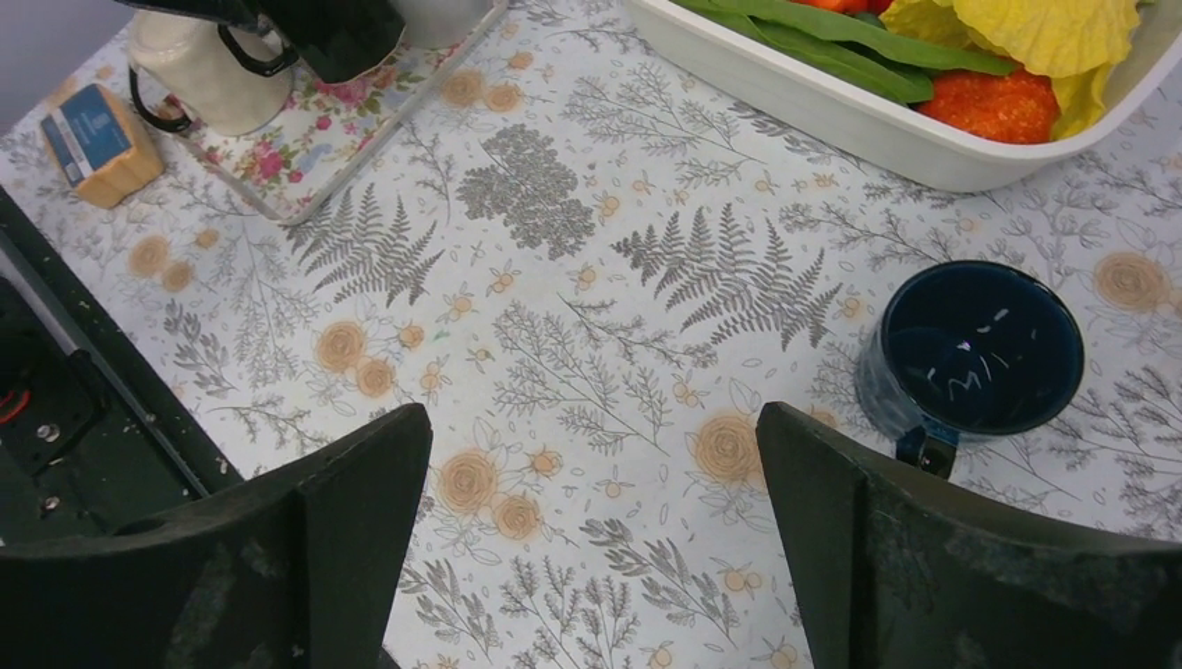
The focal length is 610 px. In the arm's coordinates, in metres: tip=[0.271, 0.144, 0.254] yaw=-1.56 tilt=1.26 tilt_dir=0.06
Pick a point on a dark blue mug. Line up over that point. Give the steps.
Dark blue mug: at (970, 363)
Where the gripper would land: (664, 513)
Offset right in the picture ≈ 0.190 m
Offset up in the picture ≈ 0.081 m
Picture right, in the arm's axes = (cos(yaw), sin(yaw)) = (cos(-1.56), sin(-1.56)) = (0.011, -1.000)
Picture up, in the arm's axes = (-sin(yaw), cos(yaw)) = (1.000, 0.011)
Move = offset right × picture right + offset up × picture up = 0.190 × (0.011, -1.000) + 0.081 × (1.000, 0.011) = (0.083, -0.189) m
Goal = tip + move = (0.271, 0.144) + (0.083, -0.189) = (0.354, -0.045) m
Length of the move = √(0.083² + (-0.189)²) = 0.206 m
Lined up before moving (within 0.02 m)? 0.206 ≥ 0.02, so no
